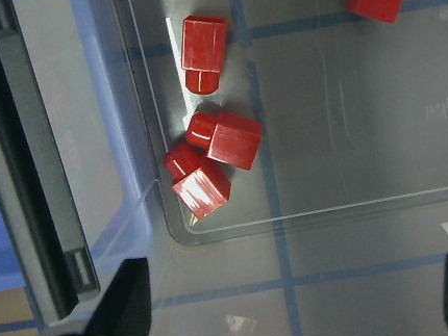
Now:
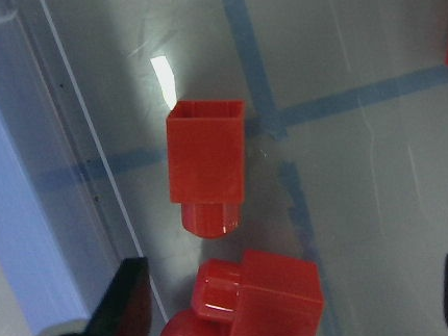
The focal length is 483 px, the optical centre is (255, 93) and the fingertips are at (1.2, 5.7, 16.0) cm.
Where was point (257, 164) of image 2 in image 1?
[232, 60]
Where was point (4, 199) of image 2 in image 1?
[91, 57]
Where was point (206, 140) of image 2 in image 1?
[204, 35]
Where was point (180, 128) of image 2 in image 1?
[190, 27]
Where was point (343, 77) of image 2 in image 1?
[287, 12]
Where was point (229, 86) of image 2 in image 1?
[219, 11]
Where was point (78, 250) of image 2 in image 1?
[123, 97]
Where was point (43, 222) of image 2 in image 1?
[106, 77]
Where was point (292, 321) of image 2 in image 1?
[242, 147]
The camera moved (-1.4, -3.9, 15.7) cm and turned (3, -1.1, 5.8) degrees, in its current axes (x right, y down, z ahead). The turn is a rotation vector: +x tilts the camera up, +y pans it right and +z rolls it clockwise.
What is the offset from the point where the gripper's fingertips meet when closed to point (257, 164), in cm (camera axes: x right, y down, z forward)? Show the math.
Same point in image 1: (232, 60)
Lens distortion: small
Without the rotation = (232, 60) rotated by (-3, 1.1, -5.8) degrees = (239, 87)
Disparity in y = 87 - 164 = -77 px
Pixels from centre = 87 - 93 = -6 px
Depth = (focal length × move down - pixels from centre × move ahead) / disparity = (483 × (-3.9) - (-6) × 15.7) / (-77) = (-1883.7 - (-94.2)) / (-77) = -1789.5 / (-77) = 23.2 cm
Right of the camera = (x - centre x) × depth / focal length = (257 - 255) × 23.2 / 483 = 0.1 cm
Down from the camera = (y - centre y) × depth / focal length = (164 - 93) × 23.2 / 483 = 3.4 cm
From the fingertips = (right, down, depth) - fingertips = (0.1, 3.4, 23.2) - (1.2, 5.7, 16.0) = (-1.1, -2.3, 7.2) cm
Is that point where the fingertips would close? no
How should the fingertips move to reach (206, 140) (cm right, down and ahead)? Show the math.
Same point in image 1: (204, 35)
Lens distortion: small
Without the rotation = (204, 35) rotated by (-3, 1.1, -5.8) degrees = (209, 65)
Disparity in y = 65 - 140 = -75 px
Pixels from centre = 65 - 93 = -28 px
Depth = (focal length × move down - pixels from centre × move ahead) / disparity = (483 × (-3.9) - (-28) × 15.7) / (-75) = (-1883.7 - (-439.6)) / (-75) = -1444.1 / (-75) = 19.3 cm
Right of the camera = (x - centre x) × depth / focal length = (206 - 255) × 19.3 / 483 = -2.0 cm
Down from the camera = (y - centre y) × depth / focal length = (140 - 93) × 19.3 / 483 = 1.9 cm
From the fingertips = (right, down, depth) - fingertips = (-2.0, 1.9, 19.3) - (1.2, 5.7, 16.0) = (-3.2, -3.8, 3.3) cm
Is that point where the fingertips would close? no
